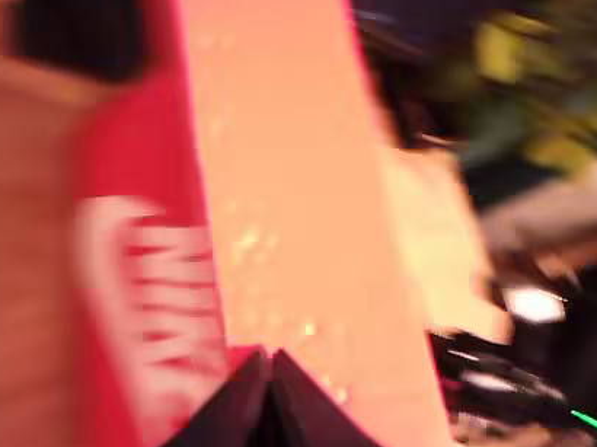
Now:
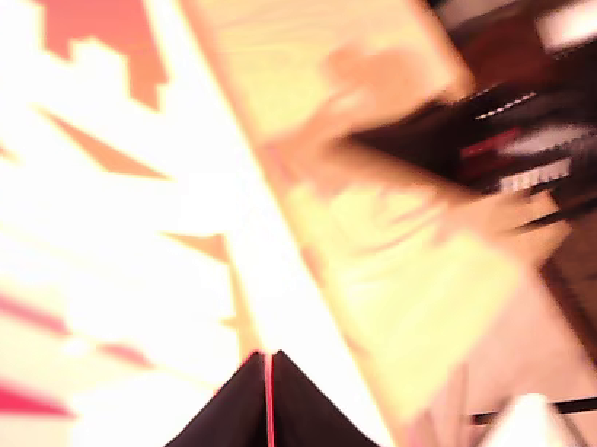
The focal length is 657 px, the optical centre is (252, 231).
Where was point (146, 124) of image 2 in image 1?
hidden
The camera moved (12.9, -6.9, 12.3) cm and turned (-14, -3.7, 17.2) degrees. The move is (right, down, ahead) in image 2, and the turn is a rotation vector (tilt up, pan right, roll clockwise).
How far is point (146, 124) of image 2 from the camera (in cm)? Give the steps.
Match in image 1: hidden, so can't triangulate
Depth ~ 31.6 cm
